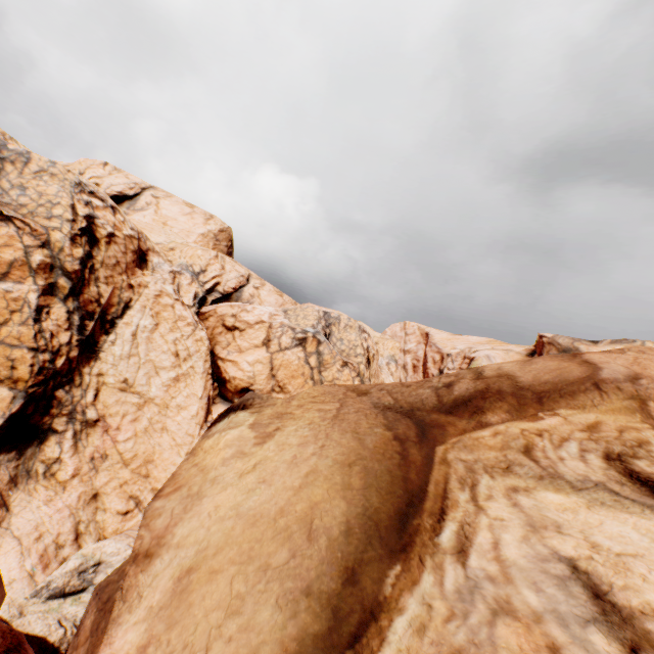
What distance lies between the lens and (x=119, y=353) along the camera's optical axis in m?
23.2

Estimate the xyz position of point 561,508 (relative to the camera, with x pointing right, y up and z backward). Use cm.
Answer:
(230, -178, -320)

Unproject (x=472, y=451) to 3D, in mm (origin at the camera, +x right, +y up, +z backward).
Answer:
(1933, -1648, -4340)

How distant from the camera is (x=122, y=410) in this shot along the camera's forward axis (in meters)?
22.3

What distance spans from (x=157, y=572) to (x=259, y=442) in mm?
1482

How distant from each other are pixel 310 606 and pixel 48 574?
21161mm

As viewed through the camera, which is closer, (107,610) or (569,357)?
(107,610)

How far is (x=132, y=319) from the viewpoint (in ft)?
80.4

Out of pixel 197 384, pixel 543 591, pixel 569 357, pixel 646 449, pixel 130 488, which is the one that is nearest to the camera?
pixel 543 591

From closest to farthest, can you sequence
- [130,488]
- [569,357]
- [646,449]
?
[646,449]
[569,357]
[130,488]

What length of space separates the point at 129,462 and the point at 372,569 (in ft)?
79.1

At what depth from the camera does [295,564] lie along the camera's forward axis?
2.42 meters

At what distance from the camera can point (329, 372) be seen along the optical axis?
34156 millimetres

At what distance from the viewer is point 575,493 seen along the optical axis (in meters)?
3.46

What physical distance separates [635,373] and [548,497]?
366cm

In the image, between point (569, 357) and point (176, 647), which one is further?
point (569, 357)

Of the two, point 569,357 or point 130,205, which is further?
point 130,205

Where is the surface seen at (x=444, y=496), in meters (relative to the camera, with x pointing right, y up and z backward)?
(1.19, -1.71, -3.31)

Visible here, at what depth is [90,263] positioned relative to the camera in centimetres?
2156

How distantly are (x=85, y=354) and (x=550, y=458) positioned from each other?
25446mm

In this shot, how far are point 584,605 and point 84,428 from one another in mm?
24797

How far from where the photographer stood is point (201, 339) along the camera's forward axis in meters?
29.4

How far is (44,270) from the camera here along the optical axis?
61.7ft
